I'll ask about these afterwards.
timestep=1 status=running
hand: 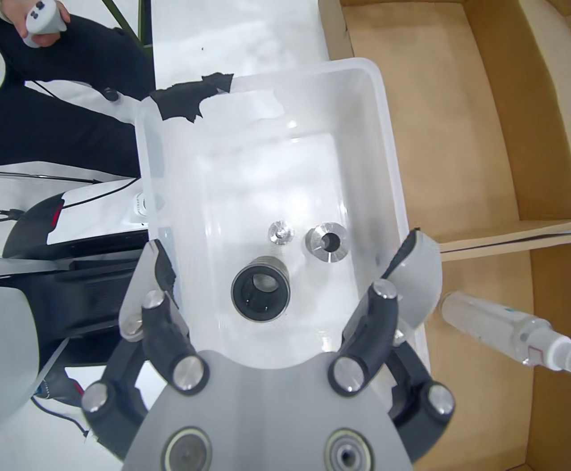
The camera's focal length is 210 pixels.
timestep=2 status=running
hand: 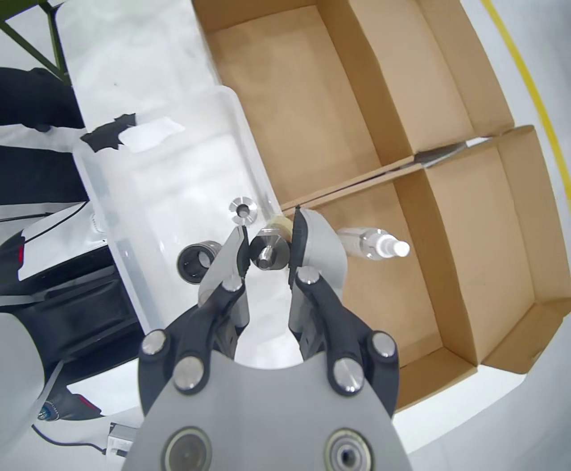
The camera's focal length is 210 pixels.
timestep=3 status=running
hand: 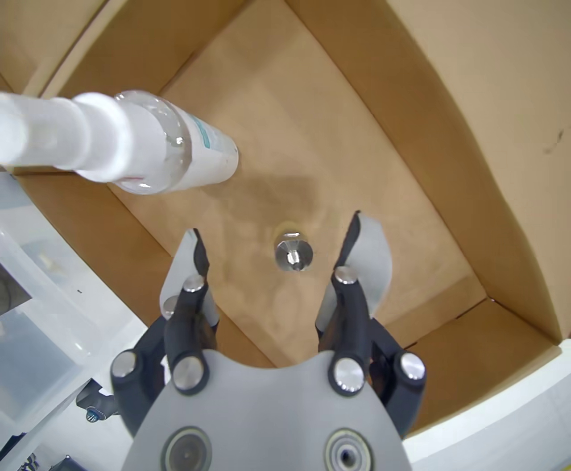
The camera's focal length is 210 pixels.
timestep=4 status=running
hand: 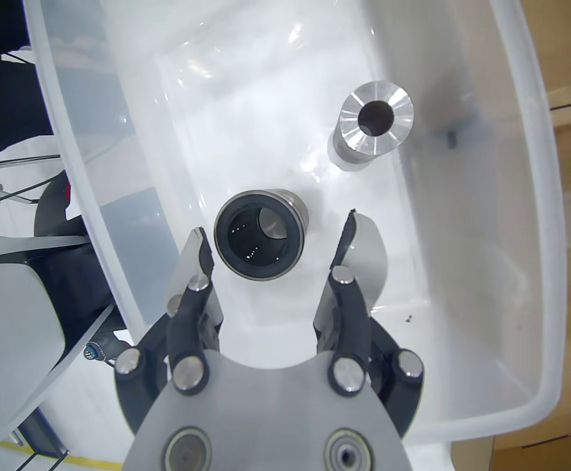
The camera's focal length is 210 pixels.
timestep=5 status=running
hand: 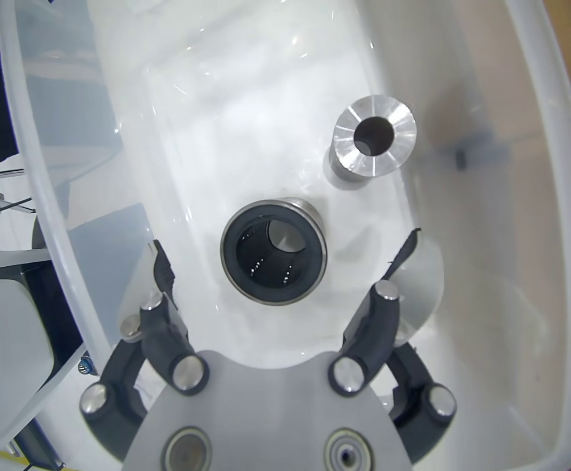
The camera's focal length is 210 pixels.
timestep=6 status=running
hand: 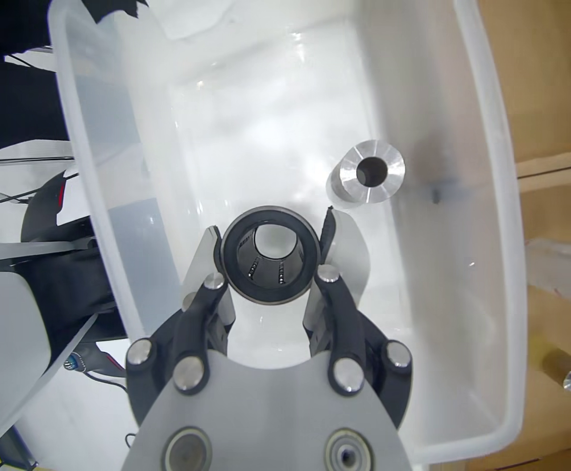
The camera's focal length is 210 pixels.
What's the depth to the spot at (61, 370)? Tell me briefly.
0.96m or so.

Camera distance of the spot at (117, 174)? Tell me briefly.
About 0.13m.

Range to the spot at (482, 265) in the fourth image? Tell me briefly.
Approximately 0.10m.

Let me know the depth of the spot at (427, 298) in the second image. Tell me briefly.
Roughly 0.35m from the viewpoint.

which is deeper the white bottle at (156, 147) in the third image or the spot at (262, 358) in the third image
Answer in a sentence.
It would be the spot at (262, 358) in the third image.

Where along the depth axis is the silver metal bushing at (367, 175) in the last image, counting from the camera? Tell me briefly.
0.13m.

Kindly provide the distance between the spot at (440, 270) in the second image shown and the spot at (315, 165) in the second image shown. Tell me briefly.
Somewhere around 0.25m.

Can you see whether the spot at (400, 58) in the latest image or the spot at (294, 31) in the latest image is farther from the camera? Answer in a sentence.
The spot at (294, 31) in the latest image is further away.

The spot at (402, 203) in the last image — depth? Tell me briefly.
Approximately 0.17m.

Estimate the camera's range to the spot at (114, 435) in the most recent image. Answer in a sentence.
It's 0.97m away.

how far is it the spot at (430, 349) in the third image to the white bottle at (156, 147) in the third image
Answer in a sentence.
I get 0.25m.

